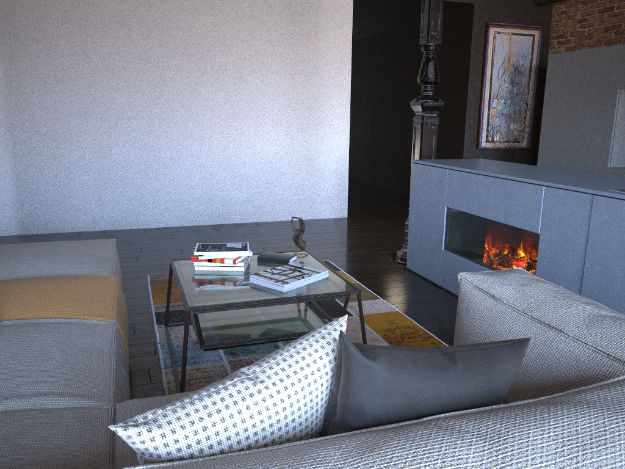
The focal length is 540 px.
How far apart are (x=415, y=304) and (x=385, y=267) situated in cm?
83

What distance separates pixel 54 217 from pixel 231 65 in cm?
230

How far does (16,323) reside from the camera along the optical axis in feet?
6.43

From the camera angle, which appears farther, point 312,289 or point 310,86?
point 310,86

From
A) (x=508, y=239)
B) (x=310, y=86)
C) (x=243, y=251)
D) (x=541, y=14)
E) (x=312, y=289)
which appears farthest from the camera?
(x=541, y=14)

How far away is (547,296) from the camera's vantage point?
156 cm

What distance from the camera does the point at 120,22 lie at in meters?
5.08

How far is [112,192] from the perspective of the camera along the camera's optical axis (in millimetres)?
5377

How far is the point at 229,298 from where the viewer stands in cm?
226

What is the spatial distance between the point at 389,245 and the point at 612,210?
2.64 meters

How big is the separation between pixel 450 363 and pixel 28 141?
507 centimetres

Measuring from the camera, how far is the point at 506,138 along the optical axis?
21.9 feet

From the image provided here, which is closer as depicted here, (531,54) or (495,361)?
(495,361)

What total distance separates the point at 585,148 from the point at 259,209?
337 centimetres

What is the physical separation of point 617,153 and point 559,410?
493 centimetres

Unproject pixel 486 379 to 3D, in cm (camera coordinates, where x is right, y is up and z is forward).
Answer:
(34, -28, 107)

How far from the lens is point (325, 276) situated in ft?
8.38

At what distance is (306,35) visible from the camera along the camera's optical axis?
566 centimetres

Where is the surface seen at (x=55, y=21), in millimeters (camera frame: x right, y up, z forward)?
(-2325, 1959, 4904)

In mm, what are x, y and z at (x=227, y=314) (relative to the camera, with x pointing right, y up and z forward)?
(-416, -375, 2667)

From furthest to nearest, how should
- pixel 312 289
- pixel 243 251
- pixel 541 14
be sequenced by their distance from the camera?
pixel 541 14 > pixel 243 251 > pixel 312 289

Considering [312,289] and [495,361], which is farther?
[312,289]

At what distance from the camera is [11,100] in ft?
16.2
